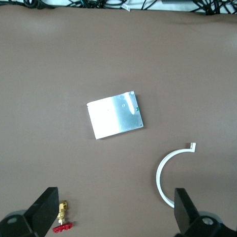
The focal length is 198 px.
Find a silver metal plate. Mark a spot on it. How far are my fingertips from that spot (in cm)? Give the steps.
Where the fingertips would meet: at (116, 198), depth ≈ 16.4 cm
Silver metal plate: at (115, 115), depth ≈ 52.2 cm
Ahead = object depth − fingertip depth = 52.2 − 16.4 = 35.8 cm
Right of the fingertips ≈ -2.4 cm
Down from the fingertips ≈ -8.6 cm
Distance = √(ahead² + right² + down²) = √(35.8² + (-2.4)² + (-8.6)²) = 36.9 cm
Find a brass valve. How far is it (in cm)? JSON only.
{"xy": [62, 218], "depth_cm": 53.1}
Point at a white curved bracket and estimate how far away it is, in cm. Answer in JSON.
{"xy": [158, 176], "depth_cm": 52.5}
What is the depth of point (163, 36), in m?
0.566
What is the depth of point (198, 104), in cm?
55.4
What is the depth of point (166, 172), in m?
0.547
